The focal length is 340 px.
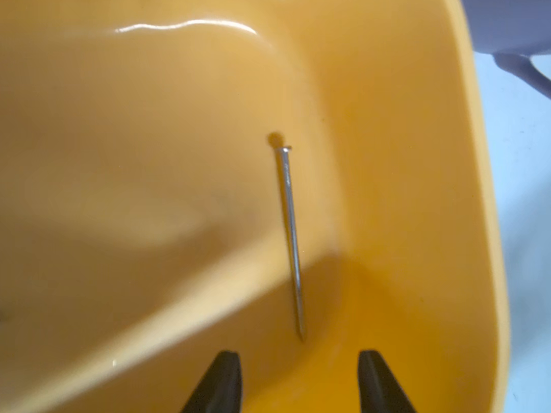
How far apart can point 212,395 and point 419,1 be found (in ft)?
0.327

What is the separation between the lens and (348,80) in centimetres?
11.1

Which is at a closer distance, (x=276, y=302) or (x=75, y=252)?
(x=75, y=252)

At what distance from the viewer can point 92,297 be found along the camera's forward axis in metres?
0.110

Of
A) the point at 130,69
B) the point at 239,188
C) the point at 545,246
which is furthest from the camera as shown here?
the point at 545,246

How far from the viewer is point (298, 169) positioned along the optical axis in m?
0.134

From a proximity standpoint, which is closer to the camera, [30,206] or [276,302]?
[30,206]

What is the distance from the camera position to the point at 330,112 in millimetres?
128

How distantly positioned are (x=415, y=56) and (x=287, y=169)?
6.0 centimetres

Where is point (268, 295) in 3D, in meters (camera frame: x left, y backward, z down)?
(0.002, -0.135, 0.031)

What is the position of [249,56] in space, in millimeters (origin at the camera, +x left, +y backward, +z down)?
(9, -119, -50)

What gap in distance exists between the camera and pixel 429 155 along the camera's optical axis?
0.096 m

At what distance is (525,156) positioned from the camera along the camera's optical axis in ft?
0.687

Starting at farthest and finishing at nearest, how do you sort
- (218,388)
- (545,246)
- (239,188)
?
(545,246), (239,188), (218,388)

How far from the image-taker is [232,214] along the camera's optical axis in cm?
12.5

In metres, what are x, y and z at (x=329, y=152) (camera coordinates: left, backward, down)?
(-0.022, -0.135, -0.021)

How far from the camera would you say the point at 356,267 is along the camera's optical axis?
0.143 meters

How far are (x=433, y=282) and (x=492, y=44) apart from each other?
0.425ft

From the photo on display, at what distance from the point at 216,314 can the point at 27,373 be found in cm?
5.3

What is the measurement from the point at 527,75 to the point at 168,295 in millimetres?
190

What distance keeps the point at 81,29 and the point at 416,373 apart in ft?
0.469

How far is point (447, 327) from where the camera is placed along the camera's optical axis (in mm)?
108
